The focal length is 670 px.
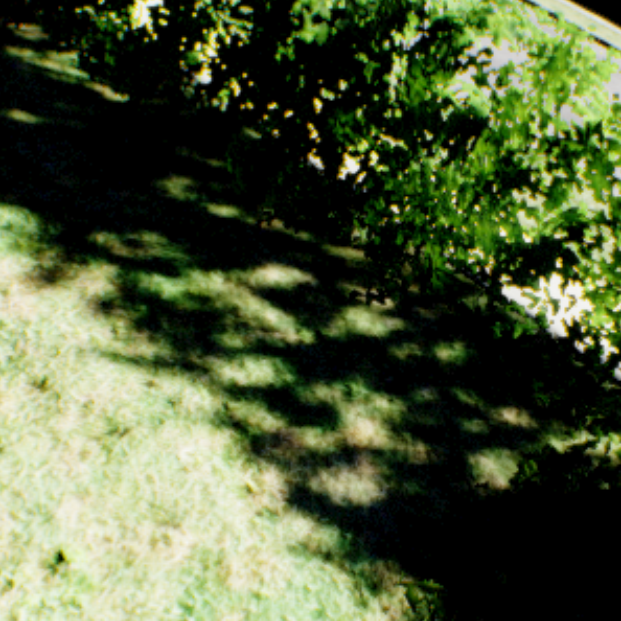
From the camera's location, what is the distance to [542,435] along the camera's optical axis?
144 inches

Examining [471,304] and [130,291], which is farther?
[471,304]

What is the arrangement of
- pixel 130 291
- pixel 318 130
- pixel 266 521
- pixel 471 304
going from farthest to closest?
pixel 471 304
pixel 318 130
pixel 130 291
pixel 266 521

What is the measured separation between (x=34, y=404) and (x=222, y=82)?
2.46 metres

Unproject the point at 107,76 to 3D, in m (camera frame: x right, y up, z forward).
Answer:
(-1.53, 1.83, 5.93)

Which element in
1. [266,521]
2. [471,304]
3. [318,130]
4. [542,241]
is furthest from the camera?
[471,304]

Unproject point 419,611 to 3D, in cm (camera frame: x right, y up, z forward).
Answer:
(45, -124, 261)

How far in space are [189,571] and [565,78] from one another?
3410mm

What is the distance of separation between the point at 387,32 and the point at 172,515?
2.72 m

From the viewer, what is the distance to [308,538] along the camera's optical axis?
110 inches

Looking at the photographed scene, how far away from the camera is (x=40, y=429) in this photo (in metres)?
2.99

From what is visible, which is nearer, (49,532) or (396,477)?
(49,532)

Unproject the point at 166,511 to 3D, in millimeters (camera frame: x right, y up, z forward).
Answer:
(-553, -816, 2782)

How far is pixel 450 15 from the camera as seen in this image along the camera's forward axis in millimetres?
3243

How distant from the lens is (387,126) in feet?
12.0

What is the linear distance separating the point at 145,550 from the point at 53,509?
38 cm

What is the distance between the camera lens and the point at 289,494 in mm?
2965

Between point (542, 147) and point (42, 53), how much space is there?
4.05 metres

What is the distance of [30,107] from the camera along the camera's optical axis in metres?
5.17

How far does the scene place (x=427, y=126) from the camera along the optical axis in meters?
3.60

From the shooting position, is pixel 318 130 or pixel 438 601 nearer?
pixel 438 601

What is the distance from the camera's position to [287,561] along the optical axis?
8.84 feet

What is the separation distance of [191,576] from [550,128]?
7696 mm
